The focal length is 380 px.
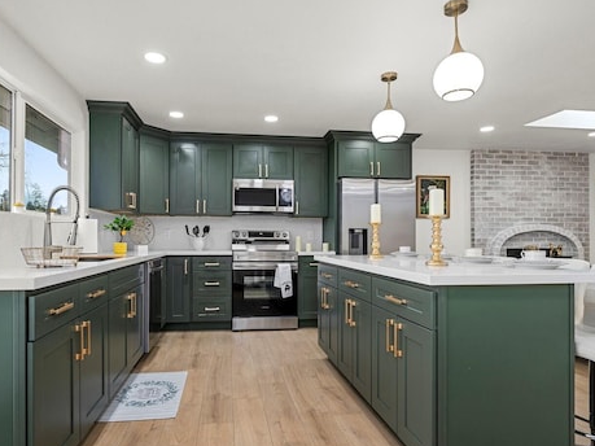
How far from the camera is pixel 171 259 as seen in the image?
4392 mm

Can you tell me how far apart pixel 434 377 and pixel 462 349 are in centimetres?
16

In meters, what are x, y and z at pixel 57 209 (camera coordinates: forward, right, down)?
(3.08, -2.05, -0.11)

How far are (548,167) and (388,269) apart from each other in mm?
5563

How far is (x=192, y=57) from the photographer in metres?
2.83

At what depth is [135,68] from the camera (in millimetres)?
2966

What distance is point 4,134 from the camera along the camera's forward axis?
7.97 ft

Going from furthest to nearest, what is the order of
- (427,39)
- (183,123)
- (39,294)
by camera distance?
(183,123), (427,39), (39,294)

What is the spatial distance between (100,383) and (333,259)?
1.82 metres

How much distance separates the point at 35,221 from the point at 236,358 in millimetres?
2018

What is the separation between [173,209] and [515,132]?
4.50 m

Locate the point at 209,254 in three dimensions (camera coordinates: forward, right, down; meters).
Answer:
(4.44, -1.07, 0.39)

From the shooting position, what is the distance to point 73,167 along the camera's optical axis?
11.6 ft

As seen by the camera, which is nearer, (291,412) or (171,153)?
(291,412)

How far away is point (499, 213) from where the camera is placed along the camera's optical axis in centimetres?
601

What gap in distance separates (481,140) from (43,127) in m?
5.27

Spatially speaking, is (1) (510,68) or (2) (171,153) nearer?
(1) (510,68)

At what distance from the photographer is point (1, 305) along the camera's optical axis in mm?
1243

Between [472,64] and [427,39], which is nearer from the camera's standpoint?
[472,64]

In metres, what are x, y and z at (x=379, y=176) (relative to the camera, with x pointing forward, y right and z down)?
(5.01, 1.05, -0.59)

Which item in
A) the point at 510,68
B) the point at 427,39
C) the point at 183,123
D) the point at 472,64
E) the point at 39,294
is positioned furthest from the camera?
the point at 183,123

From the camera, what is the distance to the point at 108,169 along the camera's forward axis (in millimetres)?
3753

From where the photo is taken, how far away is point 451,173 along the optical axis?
602 cm
